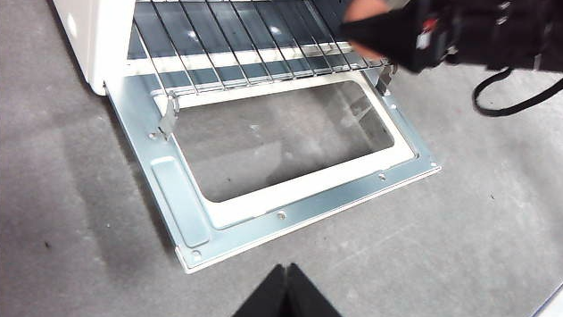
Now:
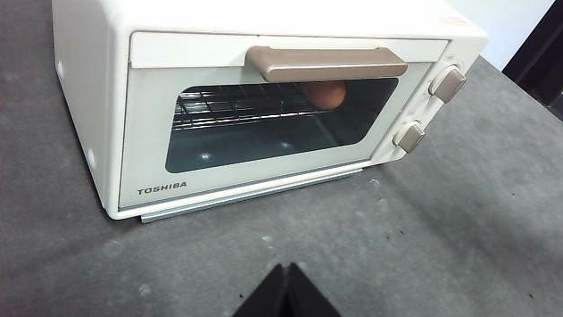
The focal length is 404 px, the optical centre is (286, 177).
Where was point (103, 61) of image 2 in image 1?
out of view
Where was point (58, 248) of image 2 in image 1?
[40, 120]
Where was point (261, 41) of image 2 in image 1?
out of view
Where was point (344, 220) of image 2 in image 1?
[331, 114]
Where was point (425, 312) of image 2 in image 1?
[398, 204]
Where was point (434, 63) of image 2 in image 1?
out of view
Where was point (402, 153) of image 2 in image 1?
hidden
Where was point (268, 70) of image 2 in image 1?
out of view
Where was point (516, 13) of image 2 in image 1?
out of view
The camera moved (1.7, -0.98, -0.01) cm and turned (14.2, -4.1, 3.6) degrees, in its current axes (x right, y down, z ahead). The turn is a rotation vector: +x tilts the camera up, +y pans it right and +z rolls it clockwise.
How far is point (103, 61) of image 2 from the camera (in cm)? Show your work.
In image 1: out of view, so can't triangulate
Depth ≈ 24.9 cm
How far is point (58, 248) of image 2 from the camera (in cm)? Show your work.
In image 1: (40, 120)
Lens distortion: small
With the camera's turn undone = (40, 120) rotated by (-14.2, 4.1, -3.6) degrees = (78, 235)
Disparity in x = 78 - 58 = 20 px
Pixels from centre = 78 - 286 = -208 px
Depth = (focal length * move right - pixels from centre * move ahead) / disparity = (404 * 1.7 - (-208) * (-0.01)) / 20 = (686.8 - 2.08) / 20 = 684.72 / 20 = 34.2 cm
